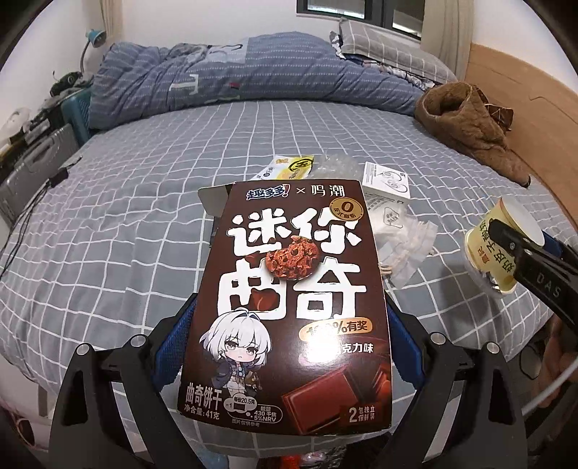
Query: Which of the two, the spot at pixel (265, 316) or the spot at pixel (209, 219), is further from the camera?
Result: The spot at pixel (209, 219).
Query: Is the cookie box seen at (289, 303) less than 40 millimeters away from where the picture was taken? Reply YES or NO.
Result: NO.
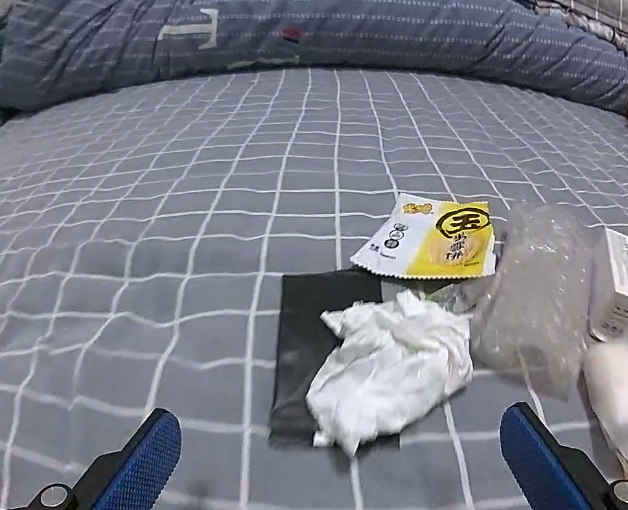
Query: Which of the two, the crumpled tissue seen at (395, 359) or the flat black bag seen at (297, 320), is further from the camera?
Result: The flat black bag.
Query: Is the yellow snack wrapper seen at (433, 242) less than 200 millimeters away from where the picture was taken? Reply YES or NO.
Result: NO.
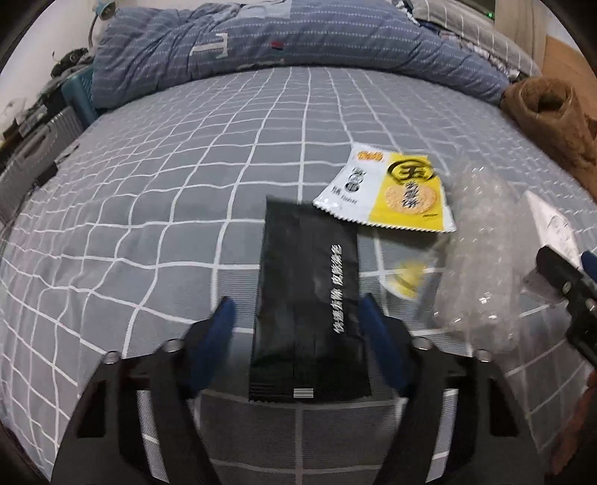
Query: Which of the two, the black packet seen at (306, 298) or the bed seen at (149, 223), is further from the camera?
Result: The bed.
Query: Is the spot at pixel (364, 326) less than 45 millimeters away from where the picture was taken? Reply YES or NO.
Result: NO.
